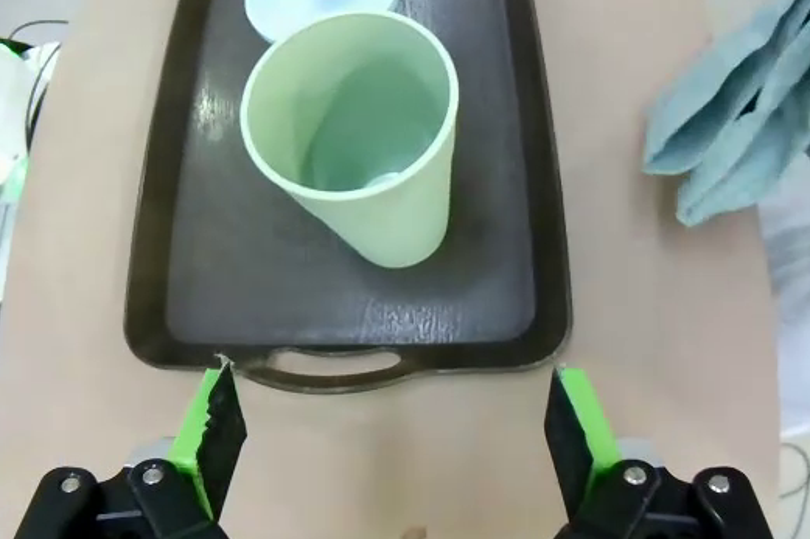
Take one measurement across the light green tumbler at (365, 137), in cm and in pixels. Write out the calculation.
Physical span ≈ 8.4 cm
Edges: (242, 127), (452, 145)
Span in pixels = sqrt((452 - 242)^2 + (145 - 127)^2) = 211 px
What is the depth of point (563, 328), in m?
0.31
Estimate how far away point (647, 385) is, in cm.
30.9
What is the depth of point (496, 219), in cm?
34.9
